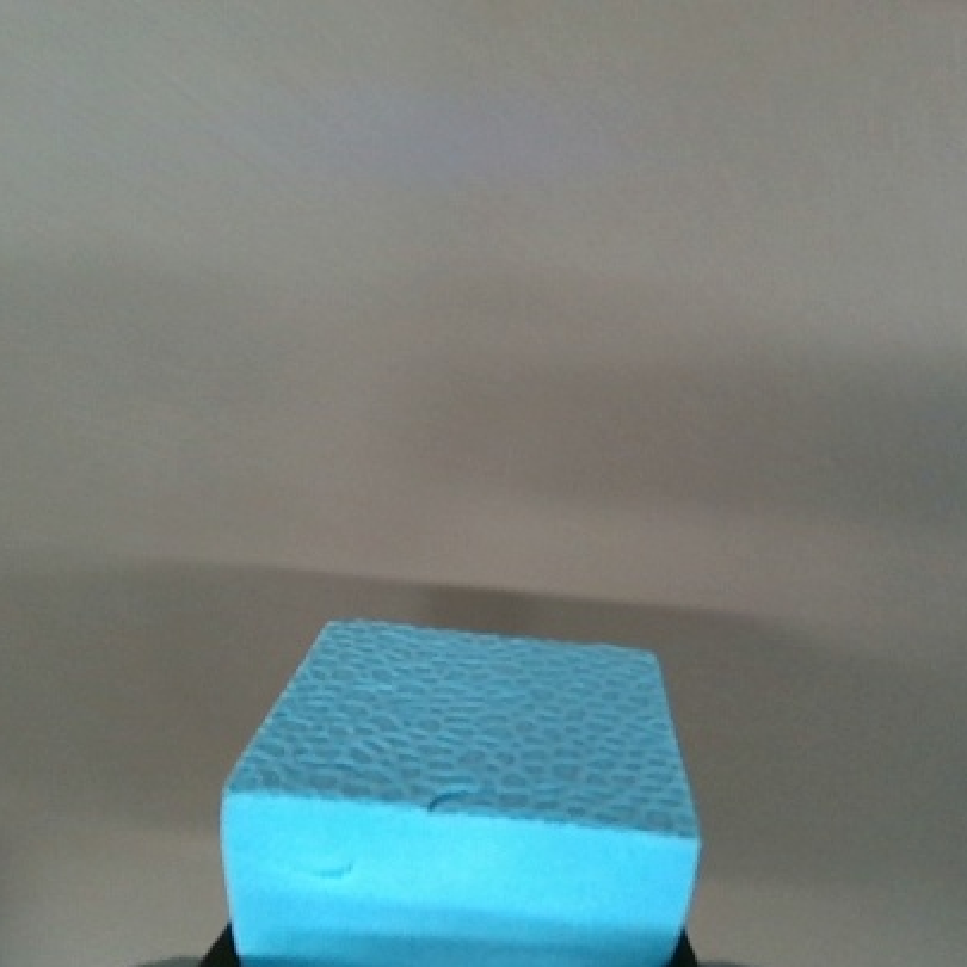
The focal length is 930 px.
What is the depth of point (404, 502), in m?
0.209
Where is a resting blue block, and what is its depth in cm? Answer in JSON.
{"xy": [464, 841], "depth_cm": 11.6}
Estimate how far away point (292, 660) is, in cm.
22.3
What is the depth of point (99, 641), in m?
0.222
